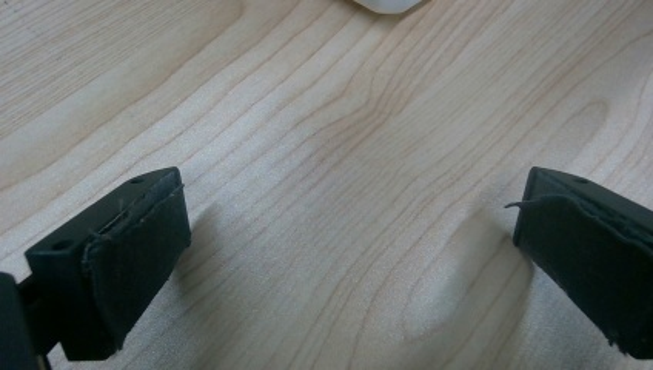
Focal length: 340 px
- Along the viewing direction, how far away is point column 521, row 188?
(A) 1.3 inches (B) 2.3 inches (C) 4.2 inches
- C
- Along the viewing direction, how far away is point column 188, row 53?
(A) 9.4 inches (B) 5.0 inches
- B
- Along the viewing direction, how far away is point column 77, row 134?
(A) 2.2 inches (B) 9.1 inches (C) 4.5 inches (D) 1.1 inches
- C
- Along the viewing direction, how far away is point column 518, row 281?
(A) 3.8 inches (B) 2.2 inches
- A
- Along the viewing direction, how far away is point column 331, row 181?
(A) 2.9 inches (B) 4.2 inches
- B
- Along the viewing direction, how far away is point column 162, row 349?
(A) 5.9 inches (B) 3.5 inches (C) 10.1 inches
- B
